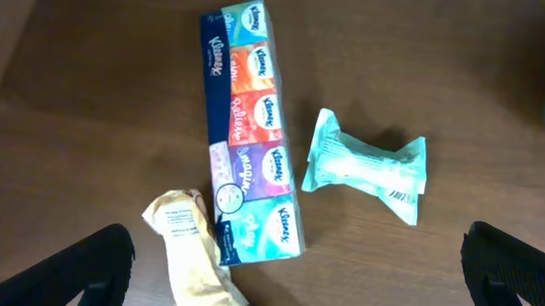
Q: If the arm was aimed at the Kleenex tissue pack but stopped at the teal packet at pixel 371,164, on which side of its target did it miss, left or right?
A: right
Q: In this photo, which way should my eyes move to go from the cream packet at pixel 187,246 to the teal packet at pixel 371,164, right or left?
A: right
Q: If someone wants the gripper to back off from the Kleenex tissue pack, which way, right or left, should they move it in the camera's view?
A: right
